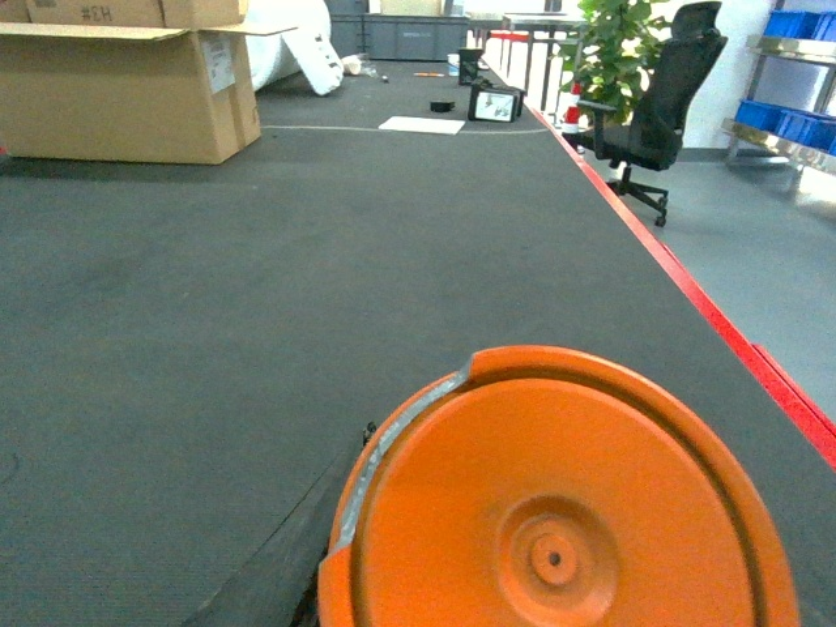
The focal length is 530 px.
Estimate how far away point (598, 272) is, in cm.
72.1
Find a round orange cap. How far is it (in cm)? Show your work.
Position in the image: (562, 511)
Endpoints: (344, 485), (754, 485)
Size in pixels = 754 - 344 = 410 px
Physical size: about 5.4 cm
Distance from the camera = focal length * physical size / size in pixels = 530 * 5.4 / 410 = 7.0 cm
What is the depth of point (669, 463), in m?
0.067
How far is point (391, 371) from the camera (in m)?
0.515
